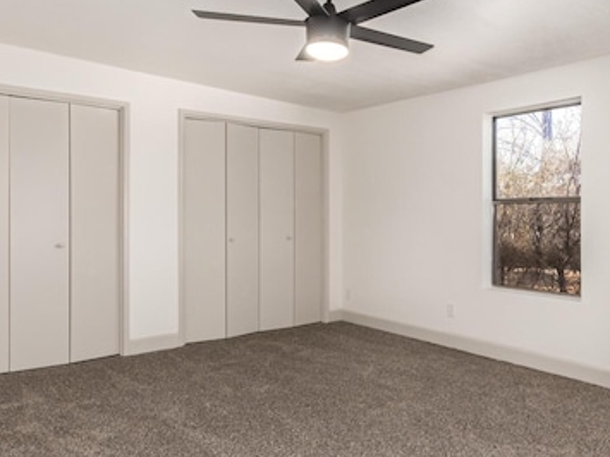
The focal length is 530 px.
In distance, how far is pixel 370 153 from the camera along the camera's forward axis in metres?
5.76

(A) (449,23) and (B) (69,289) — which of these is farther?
(B) (69,289)

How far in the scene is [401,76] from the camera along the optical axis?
14.4ft

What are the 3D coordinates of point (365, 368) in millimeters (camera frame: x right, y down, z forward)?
(495, 1116, 4223)

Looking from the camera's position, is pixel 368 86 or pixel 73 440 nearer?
pixel 73 440

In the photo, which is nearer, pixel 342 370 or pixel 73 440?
pixel 73 440

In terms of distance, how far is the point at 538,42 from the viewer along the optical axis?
344 centimetres

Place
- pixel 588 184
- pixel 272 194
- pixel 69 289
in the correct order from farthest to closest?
pixel 272 194
pixel 69 289
pixel 588 184

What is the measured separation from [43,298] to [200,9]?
2646mm

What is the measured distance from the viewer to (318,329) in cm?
568

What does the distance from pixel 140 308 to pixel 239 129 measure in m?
1.96

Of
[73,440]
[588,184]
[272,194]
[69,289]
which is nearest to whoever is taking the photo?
[73,440]

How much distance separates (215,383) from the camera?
392 centimetres

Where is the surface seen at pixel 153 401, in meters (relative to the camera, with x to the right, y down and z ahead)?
(-0.96, 1.12, 3.58)

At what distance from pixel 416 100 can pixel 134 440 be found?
385 centimetres

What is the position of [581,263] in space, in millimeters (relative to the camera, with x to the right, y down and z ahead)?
(2101, 268, 3819)

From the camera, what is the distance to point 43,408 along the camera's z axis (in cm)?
352

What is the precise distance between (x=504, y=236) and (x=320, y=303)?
2328 millimetres

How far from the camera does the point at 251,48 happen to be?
12.6ft

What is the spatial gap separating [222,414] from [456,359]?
2.10m

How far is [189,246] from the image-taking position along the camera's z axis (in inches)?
202

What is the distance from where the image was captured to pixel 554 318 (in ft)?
13.2

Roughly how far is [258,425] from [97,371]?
1749 mm
